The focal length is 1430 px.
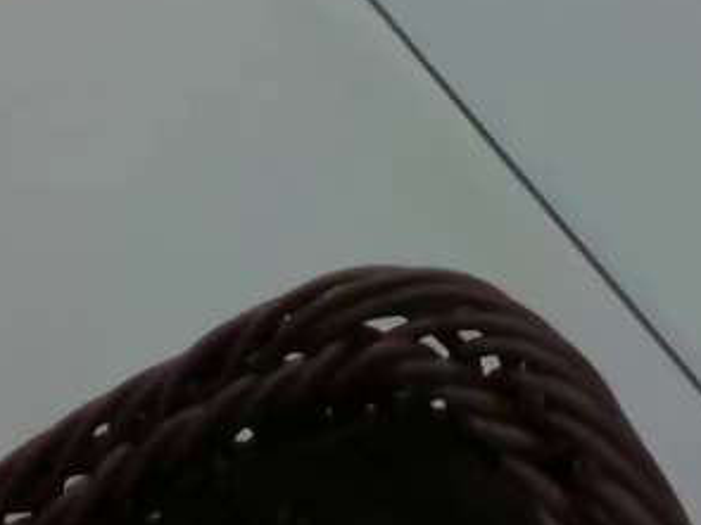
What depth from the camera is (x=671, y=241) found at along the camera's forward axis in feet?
1.840

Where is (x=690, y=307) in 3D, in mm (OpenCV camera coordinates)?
(132, 18, 557)

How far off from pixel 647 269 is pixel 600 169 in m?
0.044

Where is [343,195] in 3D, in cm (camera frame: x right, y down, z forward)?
(-0.3, -2.8, 60.0)

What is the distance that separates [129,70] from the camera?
2.086 ft

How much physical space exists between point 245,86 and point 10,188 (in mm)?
116

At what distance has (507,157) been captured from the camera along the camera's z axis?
22.82 inches

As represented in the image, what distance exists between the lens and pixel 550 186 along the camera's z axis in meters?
0.574

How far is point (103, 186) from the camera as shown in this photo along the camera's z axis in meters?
0.634

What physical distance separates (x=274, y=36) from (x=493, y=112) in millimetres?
103

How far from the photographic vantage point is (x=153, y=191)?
0.628m

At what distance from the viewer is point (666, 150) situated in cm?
56.3

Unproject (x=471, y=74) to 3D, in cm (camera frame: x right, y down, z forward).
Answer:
(5.0, -7.7, 58.7)

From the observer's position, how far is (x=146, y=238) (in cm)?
62.6

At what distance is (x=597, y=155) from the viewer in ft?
1.870
